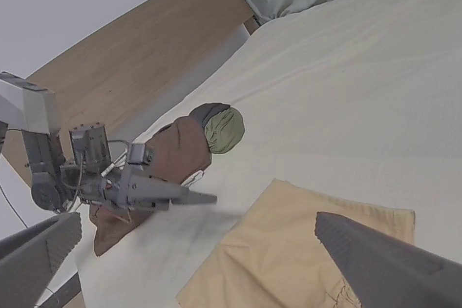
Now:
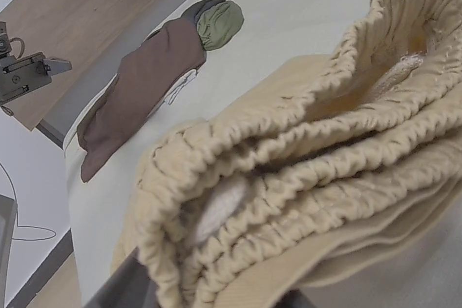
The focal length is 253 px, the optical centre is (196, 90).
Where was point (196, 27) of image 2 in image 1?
[203, 130]
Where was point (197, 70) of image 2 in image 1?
[203, 171]
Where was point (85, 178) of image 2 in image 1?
[98, 253]
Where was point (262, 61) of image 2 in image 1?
[258, 177]
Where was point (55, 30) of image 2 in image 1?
[72, 105]
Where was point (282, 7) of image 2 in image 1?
[276, 126]
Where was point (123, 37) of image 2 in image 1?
[132, 118]
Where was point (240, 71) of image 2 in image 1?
[240, 182]
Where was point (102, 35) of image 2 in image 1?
[114, 115]
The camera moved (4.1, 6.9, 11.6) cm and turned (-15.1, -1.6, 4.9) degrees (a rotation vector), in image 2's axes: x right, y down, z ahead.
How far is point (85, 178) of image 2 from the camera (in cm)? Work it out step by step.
Match in image 1: (98, 253)
Lens distortion: too large to triangulate
Depth ≈ 47.7 cm
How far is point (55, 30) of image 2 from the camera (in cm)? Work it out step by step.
Match in image 1: (72, 105)
Lens distortion: too large to triangulate
Depth ≈ 86.8 cm
